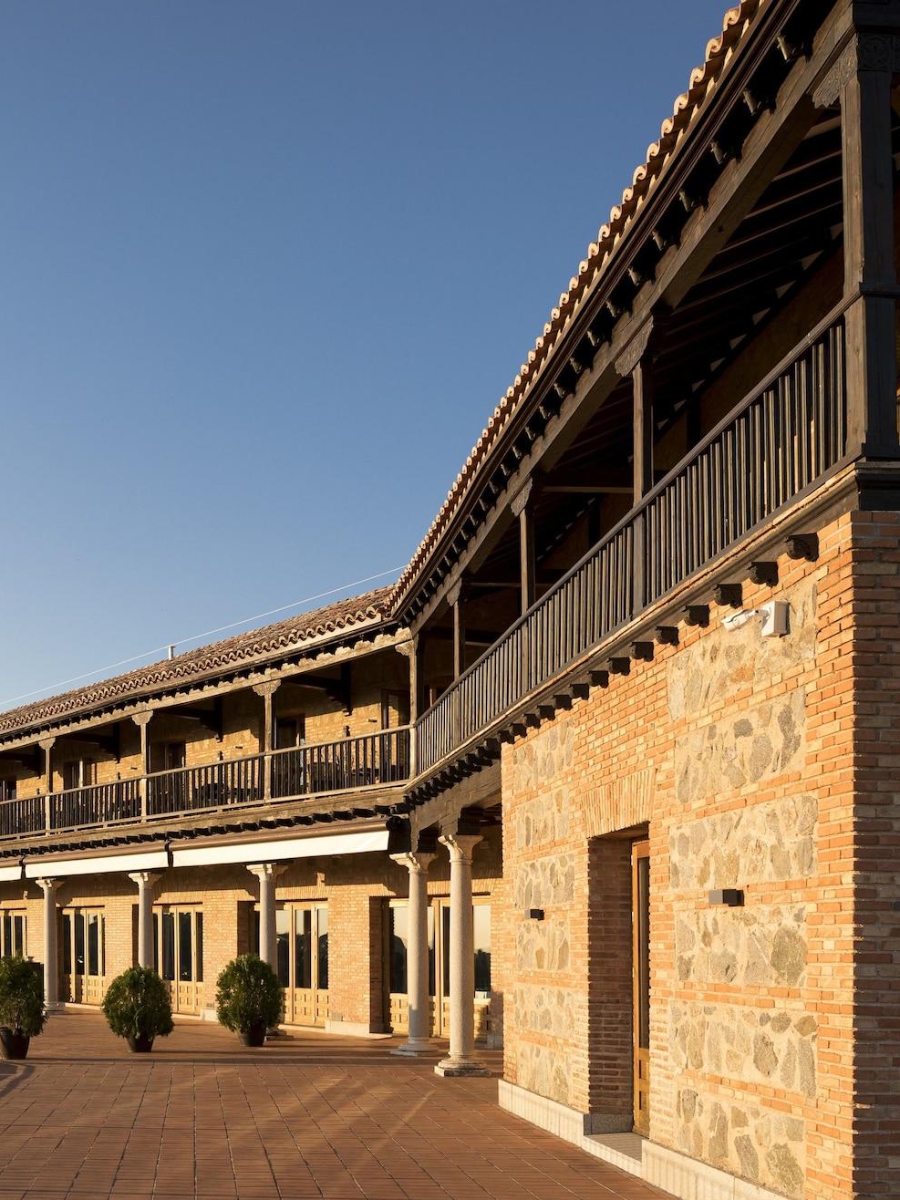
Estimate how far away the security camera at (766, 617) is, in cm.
848.4
